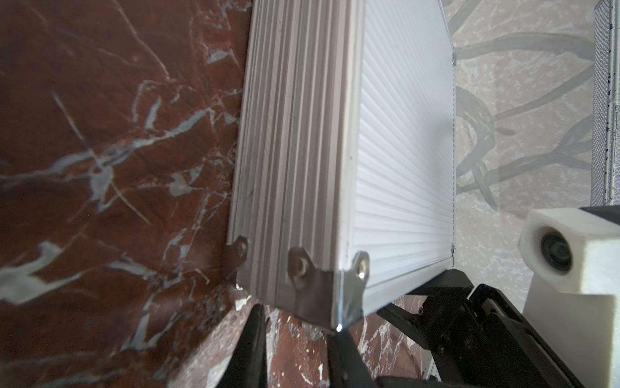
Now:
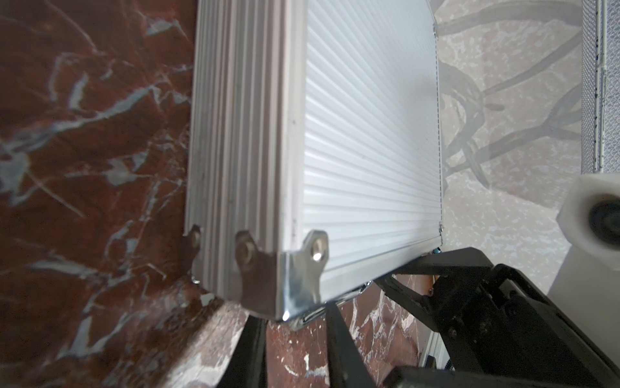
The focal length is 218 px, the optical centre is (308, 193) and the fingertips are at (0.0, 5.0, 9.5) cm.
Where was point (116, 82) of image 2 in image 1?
[182, 105]
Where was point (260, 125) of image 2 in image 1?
[317, 156]
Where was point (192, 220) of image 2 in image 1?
[237, 231]
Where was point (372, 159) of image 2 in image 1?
[402, 186]
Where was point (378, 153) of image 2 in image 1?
[405, 179]
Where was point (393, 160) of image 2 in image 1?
[418, 185]
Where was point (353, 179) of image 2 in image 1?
[387, 204]
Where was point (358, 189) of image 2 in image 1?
[391, 214]
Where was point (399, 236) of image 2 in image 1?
[421, 257]
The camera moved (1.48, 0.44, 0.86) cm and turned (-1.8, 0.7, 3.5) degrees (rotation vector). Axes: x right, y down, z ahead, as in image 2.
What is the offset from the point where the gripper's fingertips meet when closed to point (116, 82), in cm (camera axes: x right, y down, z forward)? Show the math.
In image 1: (182, 105)
Lens distortion: small
With the camera's turn undone = (182, 105) rotated by (1.8, -0.7, -3.5) degrees = (171, 104)
Disparity in x = 171 - 116 = 55 px
Pixels from centre = 171 - 308 = -137 px
Depth = (focal length * move right - pixels from centre * move ahead) / disparity = (218 * 1.48 - (-137) * 0.86) / 55 = (322.64 - (-117.82)) / 55 = 440.46 / 55 = 8.0 cm
Right of the camera: about -7.1 cm
Down from the camera: about -3.8 cm
From the fingertips = (right, down, depth) - fingertips = (-7.1, -3.8, 8.0) - (0.0, 5.0, 9.5) = (-7.1, -8.8, -1.5) cm
Between the fingers? no
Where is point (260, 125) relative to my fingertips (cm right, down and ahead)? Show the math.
In image 1: (317, 156)
Lens distortion: small
With the camera's turn undone = (317, 156) rotated by (1.8, -0.7, -3.5) degrees = (312, 149)
Disparity in x = 312 - 260 = 52 px
Pixels from centre = 312 - 308 = 4 px
Depth = (focal length * move right - pixels from centre * move ahead) / disparity = (218 * 1.48 - 4 * 0.86) / 52 = (322.64 - 3.44) / 52 = 319.2 / 52 = 6.1 cm
Right of the camera = (x - centre x) * depth / focal length = (260 - 308) * 6.1 / 218 = -1.3 cm
Down from the camera = (y - centre y) * depth / focal length = (125 - 193) * 6.1 / 218 = -1.9 cm
From the fingertips = (right, down, depth) - fingertips = (-1.3, -1.9, 6.1) - (0.0, 5.0, 9.5) = (-1.3, -6.9, -3.4) cm
Between the fingers? no
